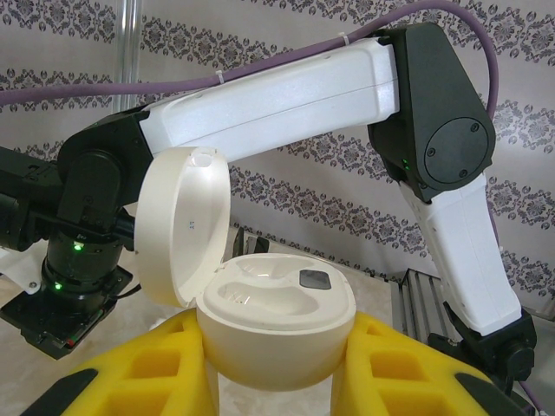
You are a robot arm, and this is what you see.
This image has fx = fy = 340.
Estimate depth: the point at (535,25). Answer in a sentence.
Seen from the camera, the point at (535,25) lies at a depth of 55.9 centimeters.
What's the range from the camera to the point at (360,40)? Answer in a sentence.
The camera sees the point at (360,40) at a depth of 24.3 centimeters.
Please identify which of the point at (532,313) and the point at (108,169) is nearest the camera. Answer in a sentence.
Between the point at (532,313) and the point at (108,169), the one closer to the camera is the point at (108,169).
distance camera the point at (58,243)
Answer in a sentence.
The distance from the camera to the point at (58,243) is 25.7 centimeters.
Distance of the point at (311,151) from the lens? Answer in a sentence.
In this image, the depth of the point at (311,151) is roughly 72.0 centimeters.
